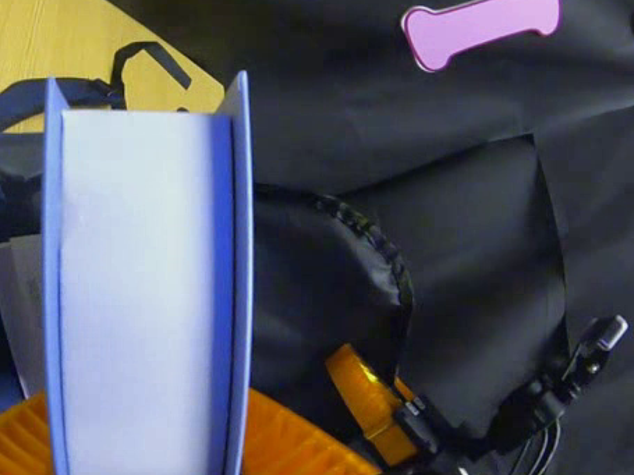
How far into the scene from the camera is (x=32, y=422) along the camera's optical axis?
0.297ft

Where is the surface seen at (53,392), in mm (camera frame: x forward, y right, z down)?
(72, -49, 37)

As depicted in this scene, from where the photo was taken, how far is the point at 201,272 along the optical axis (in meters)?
0.085

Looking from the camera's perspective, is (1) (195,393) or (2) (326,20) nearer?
(1) (195,393)

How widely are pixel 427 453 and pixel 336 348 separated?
0.115 m

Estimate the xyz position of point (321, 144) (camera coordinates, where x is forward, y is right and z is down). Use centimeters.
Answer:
(77.7, 1.3, -18.5)

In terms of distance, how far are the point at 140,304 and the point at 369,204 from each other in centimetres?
84.1

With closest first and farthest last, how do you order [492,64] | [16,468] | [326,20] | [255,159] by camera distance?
1. [16,468]
2. [326,20]
3. [492,64]
4. [255,159]

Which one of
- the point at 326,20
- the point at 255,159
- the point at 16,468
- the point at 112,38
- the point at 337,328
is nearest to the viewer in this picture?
the point at 16,468

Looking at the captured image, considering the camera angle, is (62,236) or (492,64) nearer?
(62,236)

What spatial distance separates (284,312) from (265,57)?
0.515 m

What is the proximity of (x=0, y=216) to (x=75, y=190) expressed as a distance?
0.261 metres

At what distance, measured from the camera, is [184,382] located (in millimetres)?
85

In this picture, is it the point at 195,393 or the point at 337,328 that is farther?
the point at 337,328

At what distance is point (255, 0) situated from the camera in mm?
501

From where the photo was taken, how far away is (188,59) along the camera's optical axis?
0.648 metres

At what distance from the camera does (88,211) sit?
0.248 ft

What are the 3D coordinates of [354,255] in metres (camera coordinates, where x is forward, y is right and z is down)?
(0.291, 0.025, 0.013)

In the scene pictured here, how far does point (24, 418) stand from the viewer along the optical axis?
9.1 centimetres

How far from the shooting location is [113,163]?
0.254ft

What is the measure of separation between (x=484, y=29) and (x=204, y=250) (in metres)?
0.655

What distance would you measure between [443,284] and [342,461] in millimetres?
959

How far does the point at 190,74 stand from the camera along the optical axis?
644 mm
